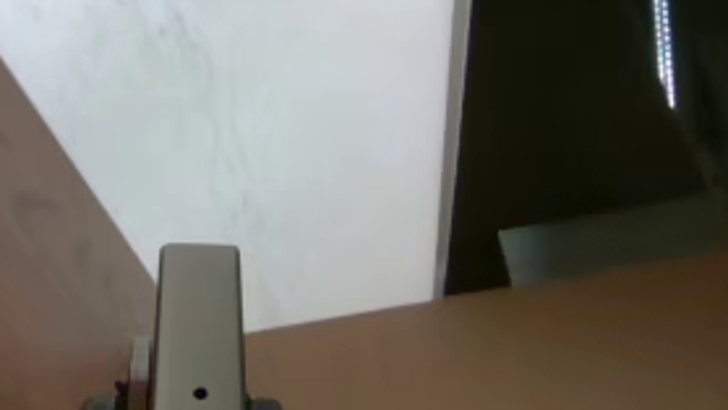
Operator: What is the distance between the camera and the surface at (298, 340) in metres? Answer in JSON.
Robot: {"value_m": 1.24}
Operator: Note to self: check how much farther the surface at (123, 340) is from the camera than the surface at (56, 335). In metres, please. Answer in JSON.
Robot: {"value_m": 0.21}
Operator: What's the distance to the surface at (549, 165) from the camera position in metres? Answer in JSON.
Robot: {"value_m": 1.36}
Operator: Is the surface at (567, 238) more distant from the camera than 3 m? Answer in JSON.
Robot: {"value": false}
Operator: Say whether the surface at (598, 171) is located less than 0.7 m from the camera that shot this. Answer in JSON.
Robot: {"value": false}
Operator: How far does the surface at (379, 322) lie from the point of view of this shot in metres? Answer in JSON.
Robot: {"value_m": 1.24}
